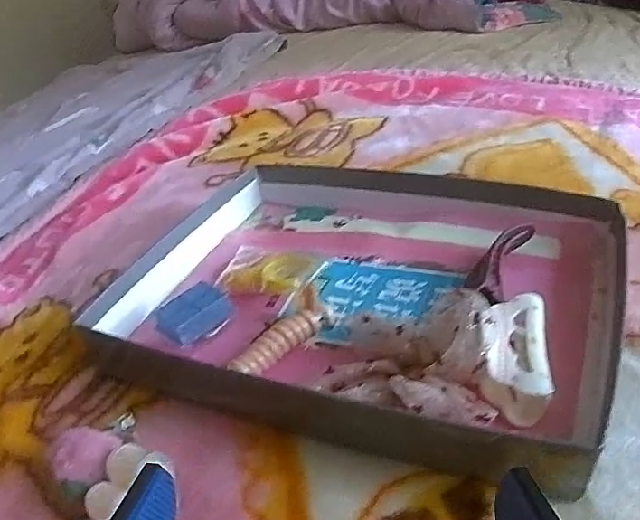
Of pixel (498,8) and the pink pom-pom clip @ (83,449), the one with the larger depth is pixel (498,8).
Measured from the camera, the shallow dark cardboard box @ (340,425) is 0.250 metres away.
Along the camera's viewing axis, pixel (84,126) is 0.910 metres out.
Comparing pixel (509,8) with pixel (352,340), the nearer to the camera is pixel (352,340).
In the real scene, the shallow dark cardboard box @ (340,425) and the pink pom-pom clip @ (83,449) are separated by 0.128 metres, point to point.
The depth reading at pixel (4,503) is 0.257 metres.
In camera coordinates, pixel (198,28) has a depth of 1.468 metres.
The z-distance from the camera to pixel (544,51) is 0.954 metres.
